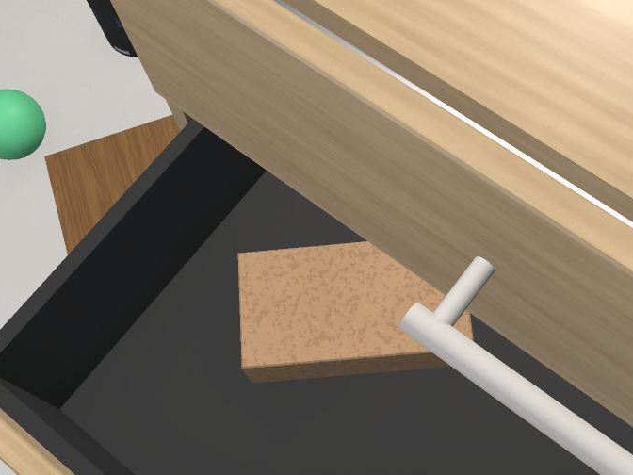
the box near (331, 313) distance from lens	0.472 metres
nearer item, the ball near (8, 124) vs the spot at pixel (483, 67)	the spot at pixel (483, 67)
the spot at pixel (110, 10)/the spot at pixel (409, 416) closer to camera	the spot at pixel (409, 416)
camera distance difference the spot at pixel (43, 119) vs the spot at pixel (364, 415)	0.380 metres
nearer of the spot at pixel (109, 40) and the spot at pixel (631, 87)	the spot at pixel (631, 87)
3D dist the spot at pixel (409, 416) to the ball near (8, 124)	0.522 metres
the spot at pixel (43, 119) → the box near (331, 313) length	0.501 metres
